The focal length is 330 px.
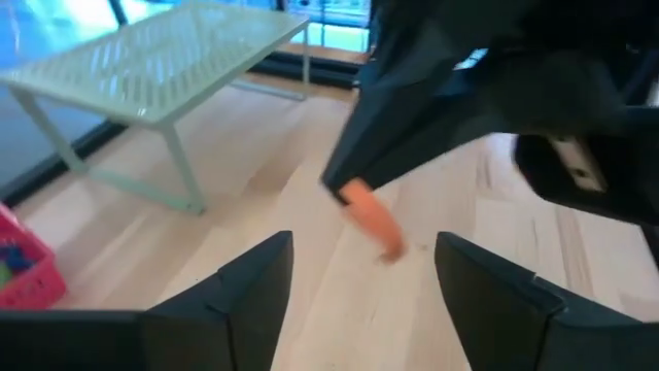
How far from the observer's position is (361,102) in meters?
0.111

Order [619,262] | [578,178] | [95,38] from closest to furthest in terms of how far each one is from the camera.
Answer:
[578,178] → [619,262] → [95,38]

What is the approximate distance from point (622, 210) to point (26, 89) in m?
0.488

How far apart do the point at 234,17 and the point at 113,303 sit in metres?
0.409

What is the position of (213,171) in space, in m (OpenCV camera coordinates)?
(-0.161, -0.023, 0.450)

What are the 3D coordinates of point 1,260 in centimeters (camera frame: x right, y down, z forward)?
(-30.7, 6.6, 30.7)

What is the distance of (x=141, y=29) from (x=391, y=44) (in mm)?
465

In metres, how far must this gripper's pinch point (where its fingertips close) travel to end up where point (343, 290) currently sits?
0.232

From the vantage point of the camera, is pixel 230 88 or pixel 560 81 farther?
pixel 230 88

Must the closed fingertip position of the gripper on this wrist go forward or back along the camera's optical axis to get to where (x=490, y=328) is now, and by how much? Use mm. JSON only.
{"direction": "back", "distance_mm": 34}

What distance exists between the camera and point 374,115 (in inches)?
3.87

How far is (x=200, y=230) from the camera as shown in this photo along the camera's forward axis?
1.240 feet

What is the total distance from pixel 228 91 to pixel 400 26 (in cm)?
55.2

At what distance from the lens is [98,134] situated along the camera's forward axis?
1.580 feet

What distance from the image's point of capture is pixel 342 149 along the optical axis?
0.347 ft

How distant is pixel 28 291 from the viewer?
282mm

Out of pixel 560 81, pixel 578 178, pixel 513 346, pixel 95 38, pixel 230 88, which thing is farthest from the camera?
pixel 230 88

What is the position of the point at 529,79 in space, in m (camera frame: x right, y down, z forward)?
(0.057, -0.032, 0.096)

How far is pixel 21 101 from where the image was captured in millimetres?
364

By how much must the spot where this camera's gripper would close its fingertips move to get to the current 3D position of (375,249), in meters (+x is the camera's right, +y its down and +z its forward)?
(0.036, 0.047, 0.252)

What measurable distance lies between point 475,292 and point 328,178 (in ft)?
0.167

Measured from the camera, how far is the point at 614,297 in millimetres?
325

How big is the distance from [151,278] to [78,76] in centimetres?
22.7

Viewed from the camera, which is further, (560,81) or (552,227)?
(552,227)

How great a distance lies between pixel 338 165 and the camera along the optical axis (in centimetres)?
10.3

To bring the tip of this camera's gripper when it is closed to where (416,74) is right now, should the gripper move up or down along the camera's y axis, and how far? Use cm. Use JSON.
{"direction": "up", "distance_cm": 5.2}

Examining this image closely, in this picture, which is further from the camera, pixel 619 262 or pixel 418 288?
pixel 619 262
